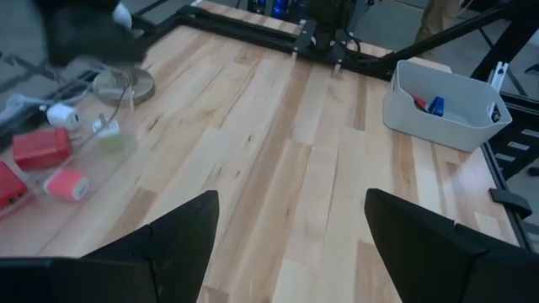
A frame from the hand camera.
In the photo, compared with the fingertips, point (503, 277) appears lower.
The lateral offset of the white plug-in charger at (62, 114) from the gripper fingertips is 31 cm left.
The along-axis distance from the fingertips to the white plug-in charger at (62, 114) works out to 29 cm.
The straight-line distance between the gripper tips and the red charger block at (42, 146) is 39 cm.
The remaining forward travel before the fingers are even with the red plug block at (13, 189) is 18 cm.
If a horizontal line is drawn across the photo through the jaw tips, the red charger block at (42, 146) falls above it.
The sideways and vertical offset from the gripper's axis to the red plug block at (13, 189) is 30 cm left and 9 cm down.
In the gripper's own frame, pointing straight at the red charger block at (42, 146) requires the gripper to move down.
